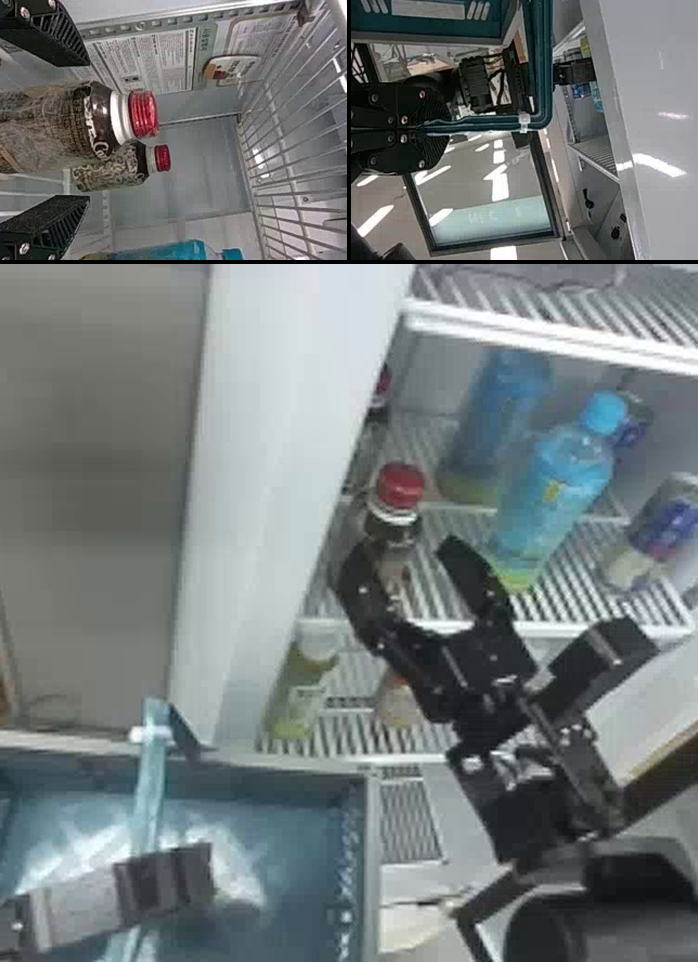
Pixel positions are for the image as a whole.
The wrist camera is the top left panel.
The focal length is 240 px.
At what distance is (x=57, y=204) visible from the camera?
0.148 meters

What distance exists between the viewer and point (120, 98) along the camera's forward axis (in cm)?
17.6

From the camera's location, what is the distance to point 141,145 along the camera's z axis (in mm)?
324

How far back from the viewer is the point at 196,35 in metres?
0.236

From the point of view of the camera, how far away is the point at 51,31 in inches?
5.16

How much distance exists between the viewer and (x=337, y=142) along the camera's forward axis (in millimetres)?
466

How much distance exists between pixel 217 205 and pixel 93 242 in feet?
0.761

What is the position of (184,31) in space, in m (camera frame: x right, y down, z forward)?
(0.011, -0.096, 0.229)

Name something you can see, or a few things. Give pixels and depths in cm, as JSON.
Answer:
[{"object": "back bottle", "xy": [113, 169], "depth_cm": 30.6}]

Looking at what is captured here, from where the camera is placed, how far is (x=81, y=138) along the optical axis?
6.36 inches

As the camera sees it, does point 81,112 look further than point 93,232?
No

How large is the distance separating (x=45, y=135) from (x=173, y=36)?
150 mm

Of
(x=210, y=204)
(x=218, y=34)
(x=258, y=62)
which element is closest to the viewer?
(x=218, y=34)

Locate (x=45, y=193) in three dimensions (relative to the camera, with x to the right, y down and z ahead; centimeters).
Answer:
(-14.2, 7.0, 26.0)

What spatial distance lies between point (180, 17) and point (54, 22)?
115 mm

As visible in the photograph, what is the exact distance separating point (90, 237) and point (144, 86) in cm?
27.7

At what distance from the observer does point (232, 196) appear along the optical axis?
1.504 ft

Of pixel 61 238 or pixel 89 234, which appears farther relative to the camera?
pixel 89 234
